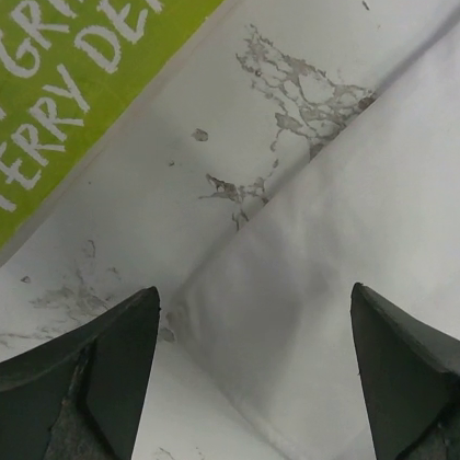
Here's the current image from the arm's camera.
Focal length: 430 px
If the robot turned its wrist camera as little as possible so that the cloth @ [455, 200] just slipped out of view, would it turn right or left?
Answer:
left
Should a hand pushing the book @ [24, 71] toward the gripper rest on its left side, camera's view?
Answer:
yes
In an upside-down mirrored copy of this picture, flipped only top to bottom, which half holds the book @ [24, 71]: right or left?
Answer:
left
